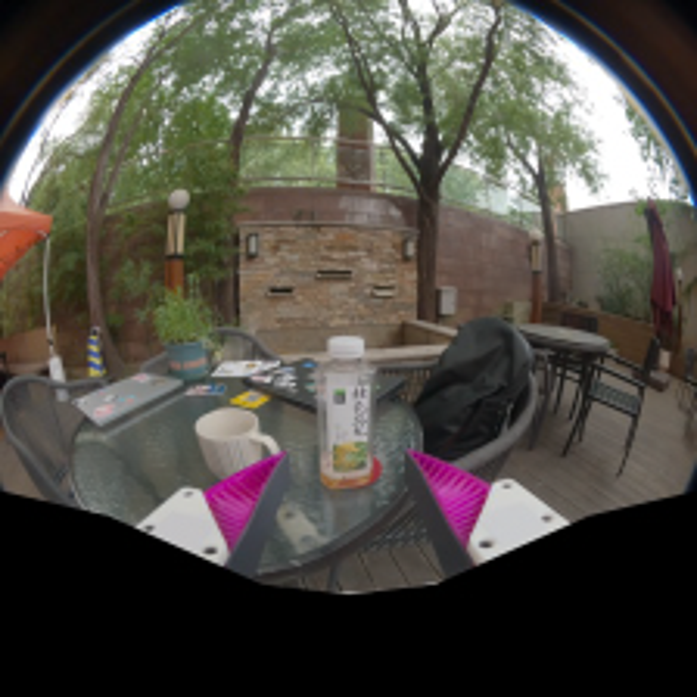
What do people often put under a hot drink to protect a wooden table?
A coaster.
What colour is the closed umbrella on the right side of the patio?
The closed umbrella is dark red.
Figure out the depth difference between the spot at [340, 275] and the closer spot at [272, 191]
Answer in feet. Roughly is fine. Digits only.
2
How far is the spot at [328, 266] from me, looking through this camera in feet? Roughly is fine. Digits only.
12
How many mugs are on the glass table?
Just one.
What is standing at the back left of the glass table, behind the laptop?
It is a green leafy plant in a pot.
